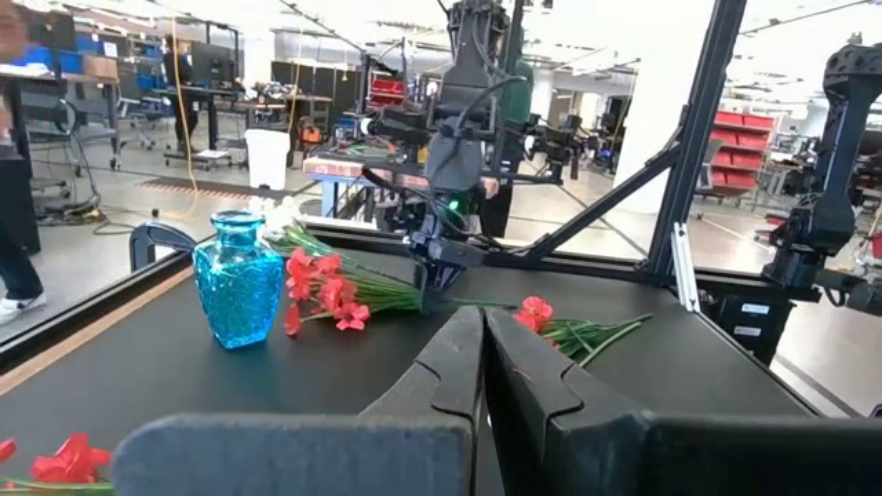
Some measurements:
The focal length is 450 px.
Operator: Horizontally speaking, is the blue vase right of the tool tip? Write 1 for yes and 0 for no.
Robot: 0
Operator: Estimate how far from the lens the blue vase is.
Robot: 42 centimetres
